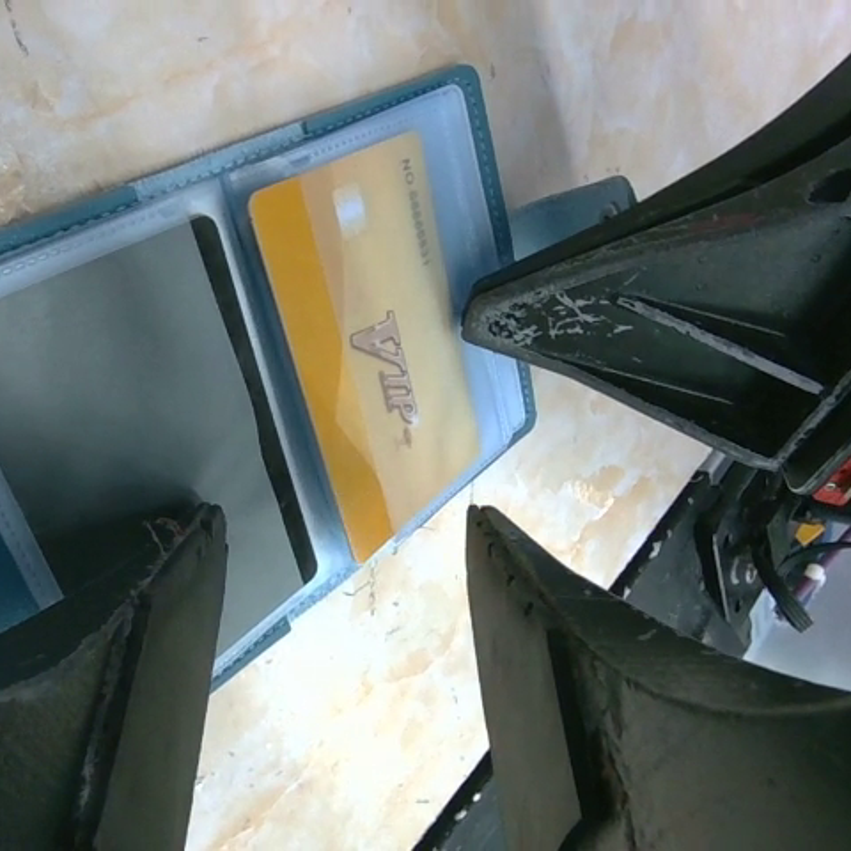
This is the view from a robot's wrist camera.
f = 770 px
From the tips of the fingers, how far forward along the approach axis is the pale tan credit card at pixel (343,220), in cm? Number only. 6
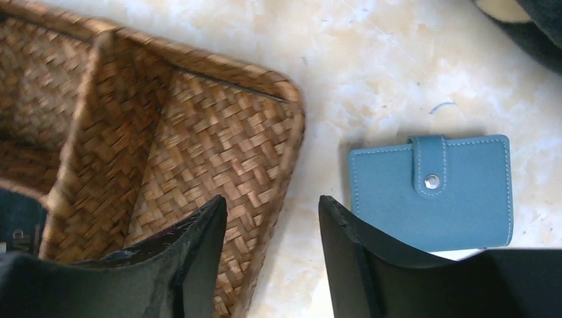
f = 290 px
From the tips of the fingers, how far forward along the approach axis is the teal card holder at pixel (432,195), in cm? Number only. 2
